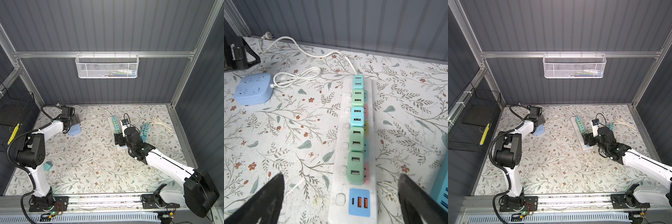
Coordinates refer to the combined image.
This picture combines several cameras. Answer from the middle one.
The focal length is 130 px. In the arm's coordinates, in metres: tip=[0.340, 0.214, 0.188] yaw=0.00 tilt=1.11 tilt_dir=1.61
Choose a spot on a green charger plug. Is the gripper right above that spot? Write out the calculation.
Green charger plug: at (355, 167)
Going straight down, the gripper lands at: (347, 196)
Offset right in the picture ≈ 0.015 m
Offset up in the picture ≈ 0.032 m
Picture right, in the arm's axes = (cos(yaw), sin(yaw)) = (cos(0.00), sin(0.00)) = (1.000, 0.000)
Picture up, in the arm's axes = (-sin(yaw), cos(yaw)) = (0.000, 1.000)
Move = offset right · picture right + offset up · picture up = 0.015 · (1.000, 0.000) + 0.032 · (0.000, 1.000) = (0.015, 0.032) m
New position = tip + move = (0.340, 0.214) + (0.015, 0.032) = (0.355, 0.246) m
Distance to move = √(0.015² + 0.032²) = 0.035 m
Lined up (within 0.02 m)? 0.035 ≥ 0.02, so no
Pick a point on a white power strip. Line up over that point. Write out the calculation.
White power strip: at (344, 135)
Going straight down, the gripper lands at: (347, 196)
Offset right in the picture ≈ -0.004 m
Offset up in the picture ≈ 0.102 m
Picture right, in the arm's axes = (cos(yaw), sin(yaw)) = (cos(0.00), sin(0.00)) = (1.000, 0.000)
Picture up, in the arm's axes = (-sin(yaw), cos(yaw)) = (0.000, 1.000)
Move = offset right · picture right + offset up · picture up = -0.004 · (1.000, 0.000) + 0.102 · (0.000, 1.000) = (-0.004, 0.102) m
New position = tip + move = (0.340, 0.214) + (-0.004, 0.102) = (0.336, 0.316) m
Distance to move = √((-0.004)² + 0.102²) = 0.102 m
Lined up before the move (within 0.02 m)? 0.102 ≥ 0.02, so no
